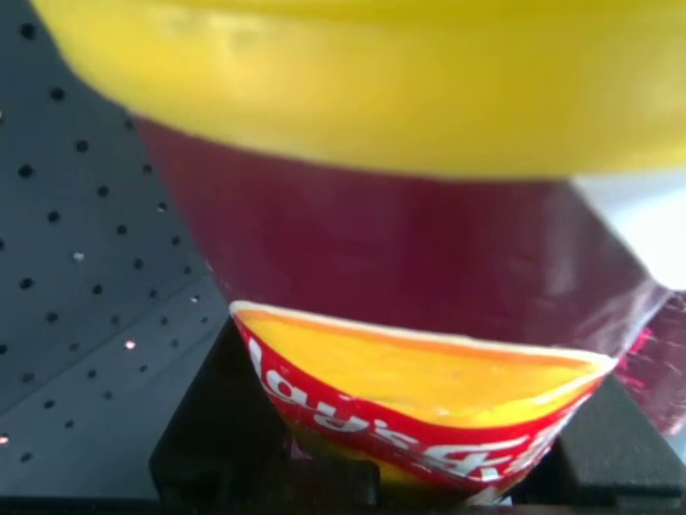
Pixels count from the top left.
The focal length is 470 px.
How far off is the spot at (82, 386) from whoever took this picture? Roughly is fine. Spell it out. two hundred seventy millimetres
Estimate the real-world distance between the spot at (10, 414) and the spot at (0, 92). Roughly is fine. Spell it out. one hundred sixty-four millimetres
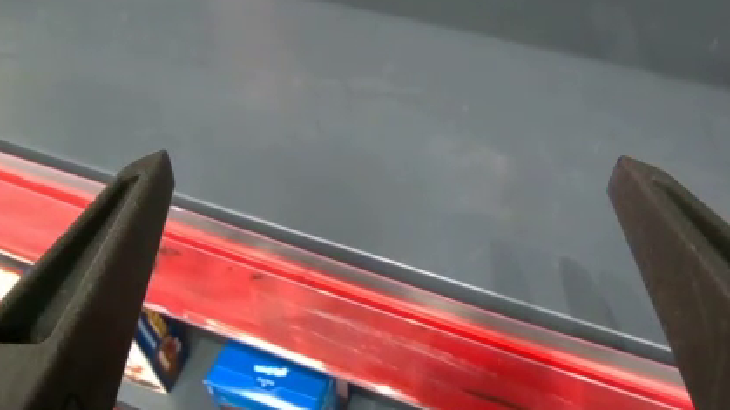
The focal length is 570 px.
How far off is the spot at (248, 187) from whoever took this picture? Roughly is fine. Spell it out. one hundred ninety-six millimetres
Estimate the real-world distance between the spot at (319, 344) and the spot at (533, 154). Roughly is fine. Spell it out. one hundred one millimetres
